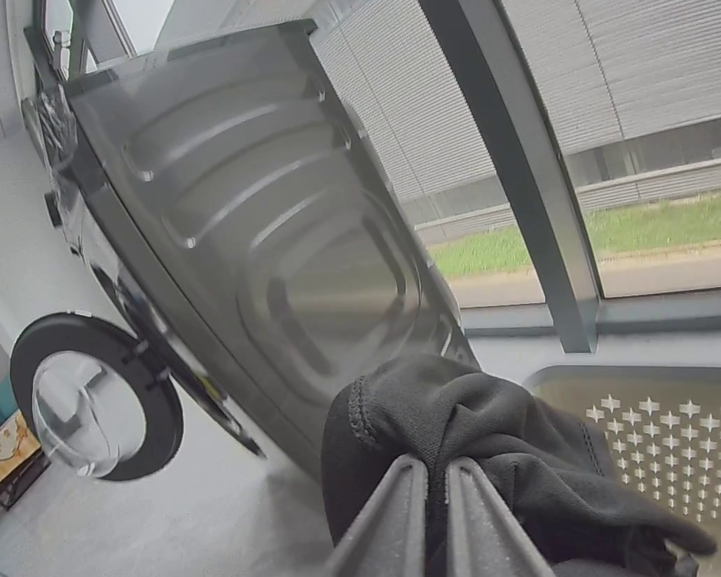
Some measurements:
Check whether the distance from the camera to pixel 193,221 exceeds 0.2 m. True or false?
True.

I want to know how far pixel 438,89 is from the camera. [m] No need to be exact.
0.69 m.

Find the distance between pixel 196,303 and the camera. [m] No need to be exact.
0.39 m.

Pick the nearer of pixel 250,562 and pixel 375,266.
Pixel 375,266.

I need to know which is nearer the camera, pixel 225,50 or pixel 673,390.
Pixel 673,390.

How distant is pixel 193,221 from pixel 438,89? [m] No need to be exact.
0.57 m.

